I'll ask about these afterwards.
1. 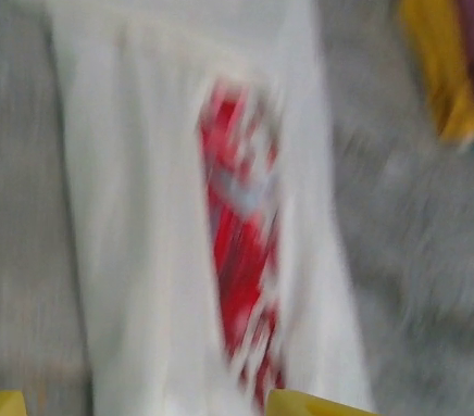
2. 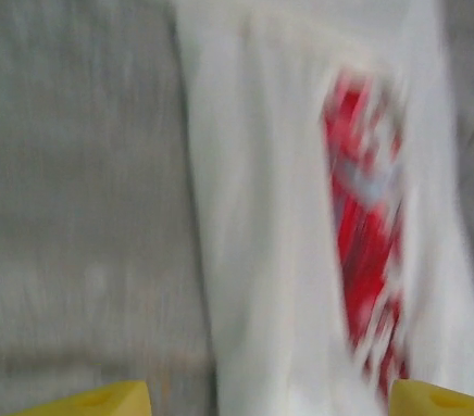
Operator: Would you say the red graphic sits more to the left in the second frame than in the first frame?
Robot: No.
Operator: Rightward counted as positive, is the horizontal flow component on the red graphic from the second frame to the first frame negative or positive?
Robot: Negative.
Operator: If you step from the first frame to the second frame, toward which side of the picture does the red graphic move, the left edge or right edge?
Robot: Right edge.
